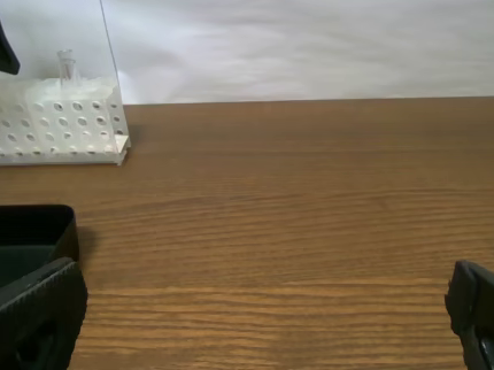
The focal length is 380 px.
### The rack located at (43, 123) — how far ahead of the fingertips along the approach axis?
33.7 cm from the fingertips.

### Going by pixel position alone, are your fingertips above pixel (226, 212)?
No.

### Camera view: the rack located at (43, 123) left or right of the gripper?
The answer is left.

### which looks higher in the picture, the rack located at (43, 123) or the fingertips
In the picture, the rack located at (43, 123) appears higher than the fingertips.

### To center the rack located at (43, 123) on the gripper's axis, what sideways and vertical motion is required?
It's 26.9 cm to the left and 9.1 cm down in the gripper's frame.

